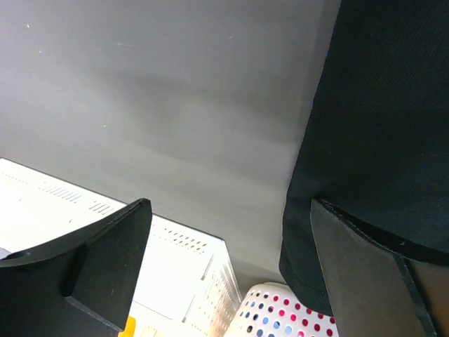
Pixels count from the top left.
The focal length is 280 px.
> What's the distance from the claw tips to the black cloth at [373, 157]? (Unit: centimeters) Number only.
7.4
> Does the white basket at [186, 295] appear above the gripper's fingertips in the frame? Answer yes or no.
no
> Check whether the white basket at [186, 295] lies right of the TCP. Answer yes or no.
no
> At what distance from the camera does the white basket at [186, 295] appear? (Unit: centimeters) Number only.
23.4
